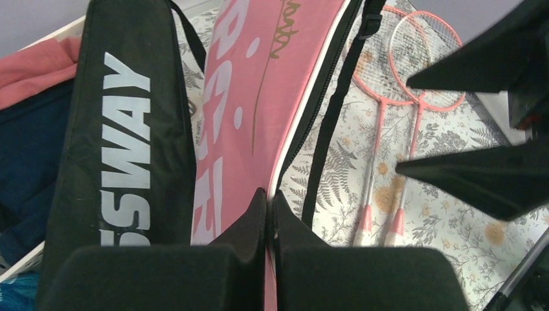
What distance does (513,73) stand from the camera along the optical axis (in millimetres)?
212

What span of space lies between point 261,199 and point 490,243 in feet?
1.83

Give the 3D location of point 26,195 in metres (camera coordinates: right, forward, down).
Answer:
(-0.289, 0.319, 0.043)

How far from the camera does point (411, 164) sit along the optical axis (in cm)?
20.1

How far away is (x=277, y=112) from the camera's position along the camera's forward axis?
0.16 meters

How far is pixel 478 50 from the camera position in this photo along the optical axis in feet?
0.67

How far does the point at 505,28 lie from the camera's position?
189mm

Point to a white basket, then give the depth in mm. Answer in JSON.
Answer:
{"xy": [22, 262], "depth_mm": 277}

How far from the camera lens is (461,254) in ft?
1.56

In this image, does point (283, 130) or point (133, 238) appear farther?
point (133, 238)

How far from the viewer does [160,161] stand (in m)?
0.32

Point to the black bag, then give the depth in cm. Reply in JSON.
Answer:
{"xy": [123, 129], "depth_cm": 30.9}

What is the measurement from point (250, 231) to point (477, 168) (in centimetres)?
15.5

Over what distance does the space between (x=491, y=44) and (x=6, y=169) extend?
494mm

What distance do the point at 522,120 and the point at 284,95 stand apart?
178 mm

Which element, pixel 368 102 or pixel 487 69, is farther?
pixel 368 102

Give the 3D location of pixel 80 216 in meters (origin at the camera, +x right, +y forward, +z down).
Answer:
(-0.203, 0.286, 0.060)

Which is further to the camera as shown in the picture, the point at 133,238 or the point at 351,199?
the point at 351,199

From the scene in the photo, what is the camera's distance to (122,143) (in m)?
0.31
